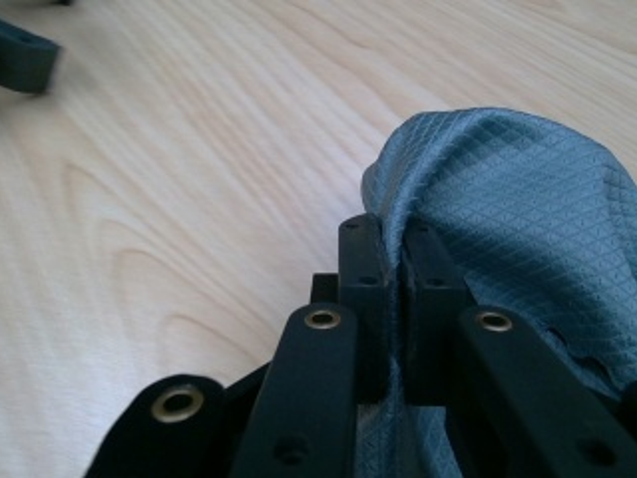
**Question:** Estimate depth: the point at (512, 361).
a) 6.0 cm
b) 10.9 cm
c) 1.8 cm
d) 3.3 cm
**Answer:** a

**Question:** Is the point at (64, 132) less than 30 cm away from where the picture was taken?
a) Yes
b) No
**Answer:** a

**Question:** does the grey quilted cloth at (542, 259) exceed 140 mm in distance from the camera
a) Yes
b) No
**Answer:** b

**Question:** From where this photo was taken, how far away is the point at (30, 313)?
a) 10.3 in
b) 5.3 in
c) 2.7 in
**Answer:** b

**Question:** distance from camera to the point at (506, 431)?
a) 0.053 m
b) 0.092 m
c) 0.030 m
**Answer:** a

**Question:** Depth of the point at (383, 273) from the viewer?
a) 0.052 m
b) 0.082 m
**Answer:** b

